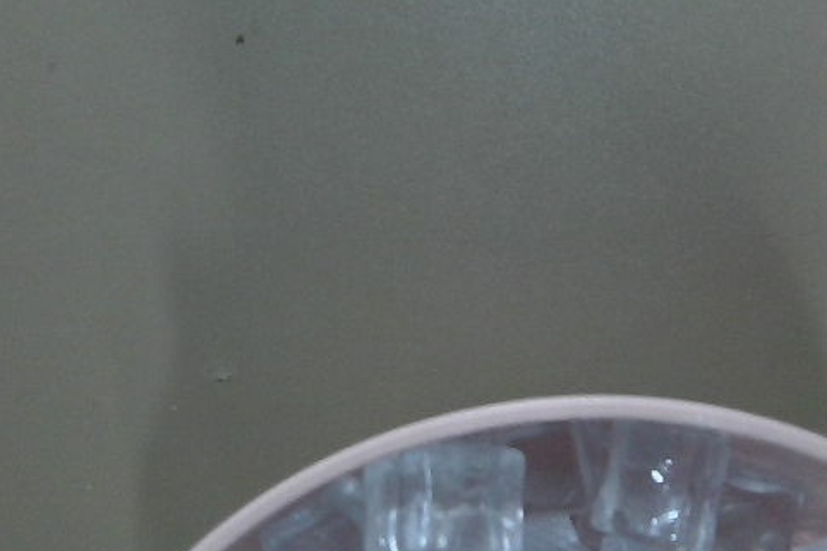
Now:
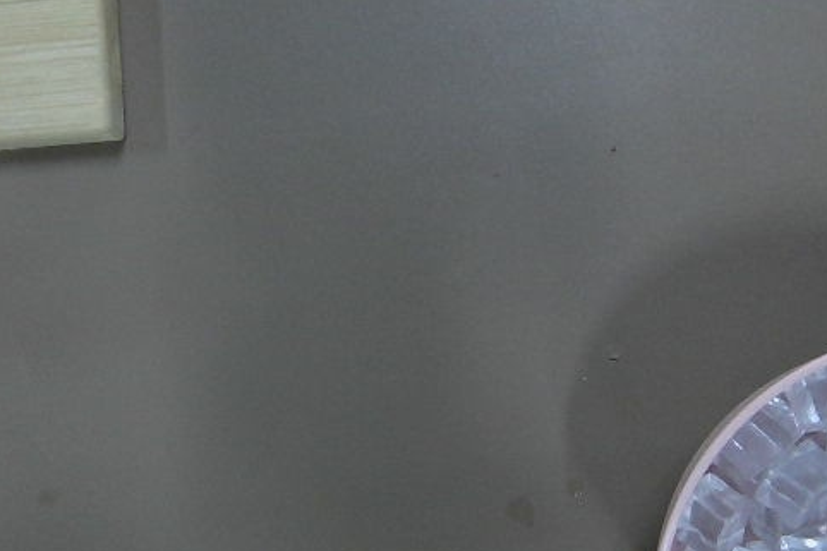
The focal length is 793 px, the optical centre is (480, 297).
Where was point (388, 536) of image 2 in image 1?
out of view
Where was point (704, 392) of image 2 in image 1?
[359, 441]
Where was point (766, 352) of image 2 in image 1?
[460, 386]
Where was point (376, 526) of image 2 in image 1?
out of view
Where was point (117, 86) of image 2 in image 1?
out of view
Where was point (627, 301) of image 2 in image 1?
[248, 288]
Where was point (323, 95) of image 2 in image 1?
out of view
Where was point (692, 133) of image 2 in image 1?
[369, 25]
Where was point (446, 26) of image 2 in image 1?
out of view
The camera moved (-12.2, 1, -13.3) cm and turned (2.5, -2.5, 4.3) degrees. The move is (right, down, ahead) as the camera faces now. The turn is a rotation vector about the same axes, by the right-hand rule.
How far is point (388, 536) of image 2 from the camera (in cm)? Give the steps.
Match in image 1: out of view, so can't triangulate
Depth by eye ≈ 37.0 cm
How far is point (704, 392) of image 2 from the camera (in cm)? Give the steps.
Match in image 1: (359, 441)
Lens distortion: small
With the camera's turn undone = (359, 441) rotated by (-2.5, 2.5, -4.3) degrees = (406, 484)
Shift in x = 406 − 704 = -298 px
Pixels from centre = 406 − 480 = -74 px
Depth = (focal length × move right − pixels from centre × move ahead) ÷ shift = (793 × (-12.2) − (-74) × (-13.3)) ÷ (-298) = (-9674.6 − 984.2) ÷ (-298) = -10658.8 ÷ (-298) = 35.8 cm
